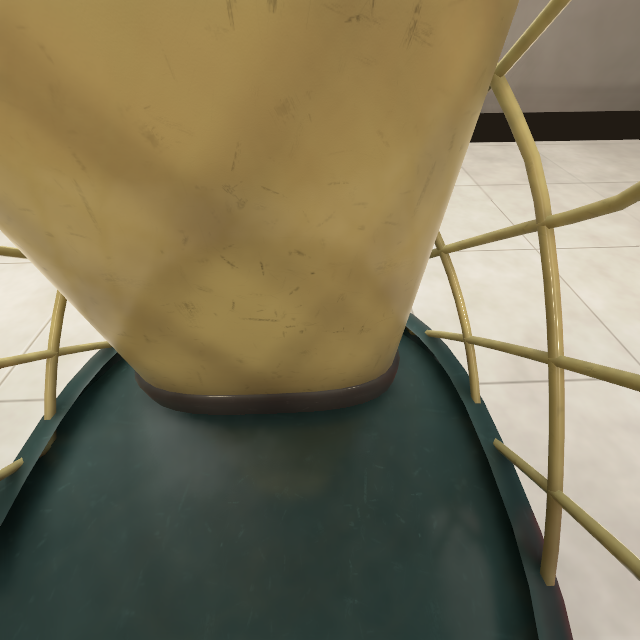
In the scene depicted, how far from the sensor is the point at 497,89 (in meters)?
0.196

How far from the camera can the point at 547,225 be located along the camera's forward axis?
194 mm

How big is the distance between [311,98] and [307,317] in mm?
129

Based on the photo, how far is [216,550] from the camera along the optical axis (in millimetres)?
238

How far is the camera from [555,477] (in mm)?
205

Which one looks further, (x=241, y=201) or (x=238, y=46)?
(x=241, y=201)

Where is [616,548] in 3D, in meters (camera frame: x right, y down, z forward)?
(0.169, 0.130, 0.161)

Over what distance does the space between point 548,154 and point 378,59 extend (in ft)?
6.052

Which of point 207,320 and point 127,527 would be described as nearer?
point 207,320

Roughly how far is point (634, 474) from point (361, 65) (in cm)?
71.8

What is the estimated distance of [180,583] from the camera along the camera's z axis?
0.225 m

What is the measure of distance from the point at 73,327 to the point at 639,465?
1179 mm

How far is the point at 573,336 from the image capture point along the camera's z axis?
0.660 metres

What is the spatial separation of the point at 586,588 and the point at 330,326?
1.728 feet

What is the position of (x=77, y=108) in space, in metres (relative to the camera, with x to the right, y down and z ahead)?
(-0.094, -0.082, 0.109)

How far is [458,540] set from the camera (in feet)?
0.794

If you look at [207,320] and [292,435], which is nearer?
[207,320]

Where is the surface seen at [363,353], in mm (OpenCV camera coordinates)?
(39, 30, 256)

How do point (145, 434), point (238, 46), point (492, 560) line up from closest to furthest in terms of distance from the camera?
point (238, 46)
point (492, 560)
point (145, 434)

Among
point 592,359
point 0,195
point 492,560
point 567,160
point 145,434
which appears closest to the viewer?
point 0,195

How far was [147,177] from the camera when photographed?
12.9 cm

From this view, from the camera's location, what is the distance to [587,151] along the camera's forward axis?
55.83 inches

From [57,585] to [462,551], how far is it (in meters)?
0.329
